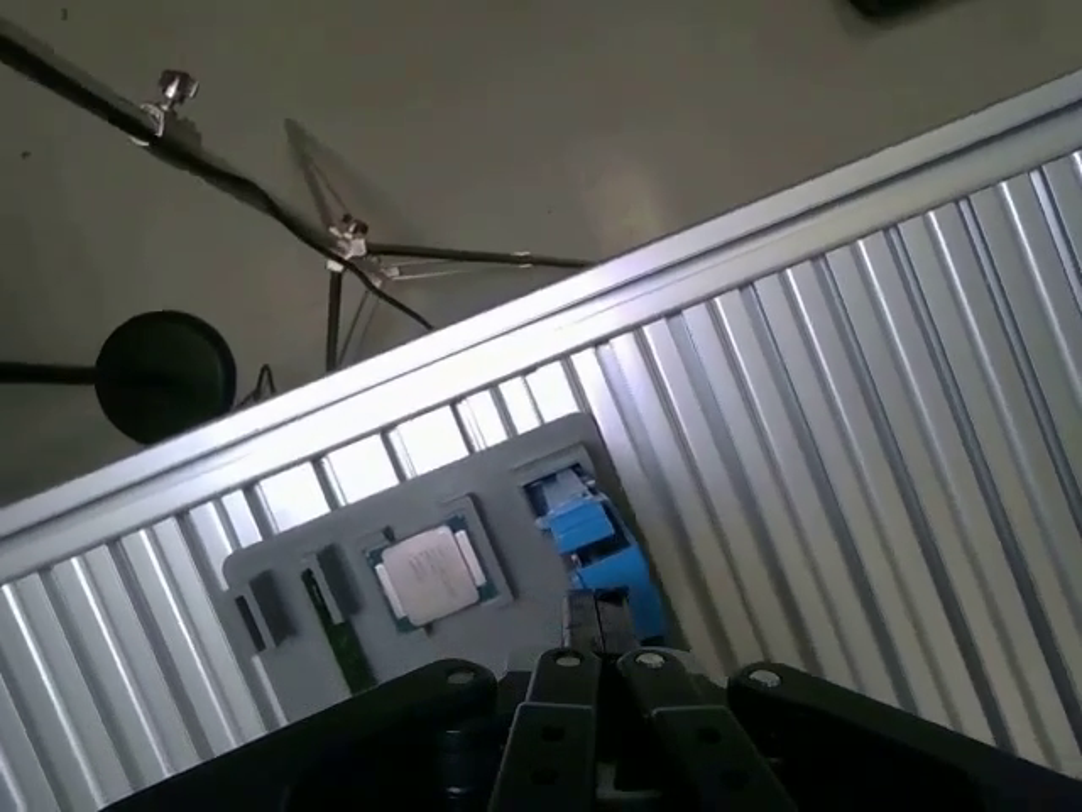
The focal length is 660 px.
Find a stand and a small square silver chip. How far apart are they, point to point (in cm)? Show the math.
Stand: at (164, 369), depth ~ 116.5 cm
Small square silver chip: at (428, 576), depth ~ 32.5 cm
Difference in the image plane ~ 63.5 cm
Depth difference = 116.5 - 32.5 = 84.0 cm
Straight-line distance = sqrt(difference in the image plane**2 + depth difference**2) = sqrt(63.5**2 + 84.0**2) = 105.3 cm
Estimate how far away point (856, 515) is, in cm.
34.4
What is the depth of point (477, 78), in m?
1.147
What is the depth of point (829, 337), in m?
0.342
